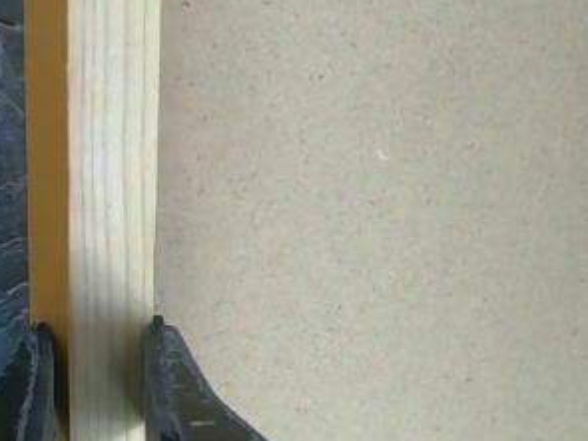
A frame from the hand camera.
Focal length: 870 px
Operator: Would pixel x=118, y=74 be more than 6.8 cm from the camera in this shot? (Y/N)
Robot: Y
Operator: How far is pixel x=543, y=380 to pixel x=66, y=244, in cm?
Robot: 15.2 cm
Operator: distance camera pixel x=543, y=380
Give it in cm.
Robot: 23.9 cm
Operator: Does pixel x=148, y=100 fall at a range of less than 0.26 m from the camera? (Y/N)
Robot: Y
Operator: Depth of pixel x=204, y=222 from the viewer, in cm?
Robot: 16.2 cm
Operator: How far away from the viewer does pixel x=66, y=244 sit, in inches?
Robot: 5.0 in
